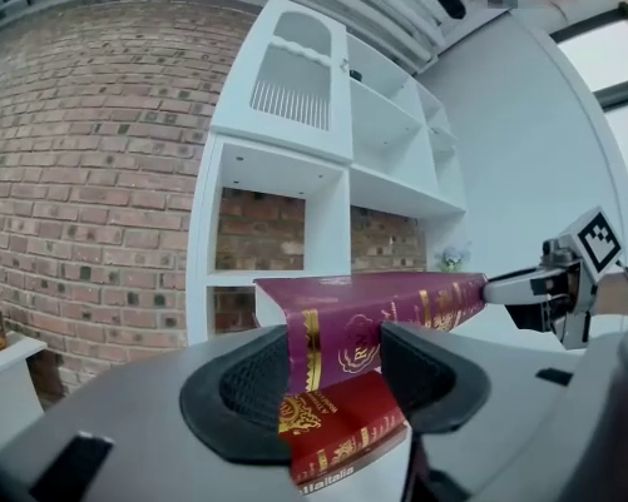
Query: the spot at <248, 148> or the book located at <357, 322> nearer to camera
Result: the book located at <357, 322>
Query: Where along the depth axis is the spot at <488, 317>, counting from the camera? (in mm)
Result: 619 mm
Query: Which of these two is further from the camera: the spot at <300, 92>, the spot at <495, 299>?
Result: the spot at <300, 92>
